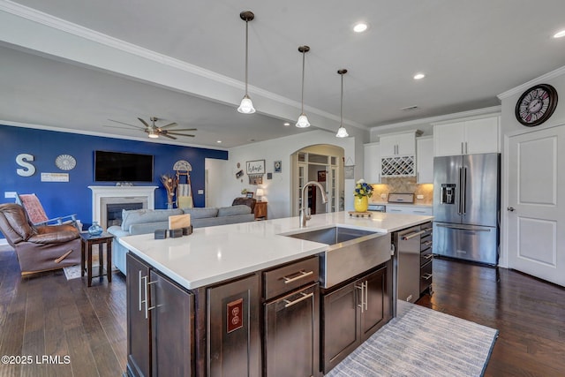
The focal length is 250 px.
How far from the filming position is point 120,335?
2174 millimetres

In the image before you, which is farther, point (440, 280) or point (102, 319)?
point (440, 280)

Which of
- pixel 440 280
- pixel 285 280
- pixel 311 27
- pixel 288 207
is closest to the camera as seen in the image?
pixel 285 280

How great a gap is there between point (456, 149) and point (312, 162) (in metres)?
4.14

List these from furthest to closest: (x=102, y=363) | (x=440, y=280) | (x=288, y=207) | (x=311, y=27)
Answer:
(x=288, y=207) → (x=440, y=280) → (x=311, y=27) → (x=102, y=363)

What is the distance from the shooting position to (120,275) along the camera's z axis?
3627 millimetres

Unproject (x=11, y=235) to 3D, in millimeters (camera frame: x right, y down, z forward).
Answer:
(-3811, 657, 3549)

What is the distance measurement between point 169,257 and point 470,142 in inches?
193

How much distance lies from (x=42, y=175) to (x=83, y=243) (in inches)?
148

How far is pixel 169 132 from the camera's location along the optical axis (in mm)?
5535

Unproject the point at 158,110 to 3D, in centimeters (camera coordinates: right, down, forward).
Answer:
(-234, -146, 477)

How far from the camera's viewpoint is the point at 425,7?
2055 mm

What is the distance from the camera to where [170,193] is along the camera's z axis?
7750 millimetres

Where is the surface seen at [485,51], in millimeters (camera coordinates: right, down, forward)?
(2180, -1473, 2721)

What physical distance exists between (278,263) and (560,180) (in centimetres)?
405

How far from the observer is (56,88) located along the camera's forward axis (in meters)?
3.72

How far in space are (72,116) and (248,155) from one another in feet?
14.8

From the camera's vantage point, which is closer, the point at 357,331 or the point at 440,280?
the point at 357,331

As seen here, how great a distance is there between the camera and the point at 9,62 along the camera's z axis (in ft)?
9.53

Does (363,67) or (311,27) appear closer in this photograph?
(311,27)

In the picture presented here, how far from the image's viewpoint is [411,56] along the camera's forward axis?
2.83 meters

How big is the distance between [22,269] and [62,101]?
2.70 metres

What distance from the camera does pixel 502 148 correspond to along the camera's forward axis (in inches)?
155
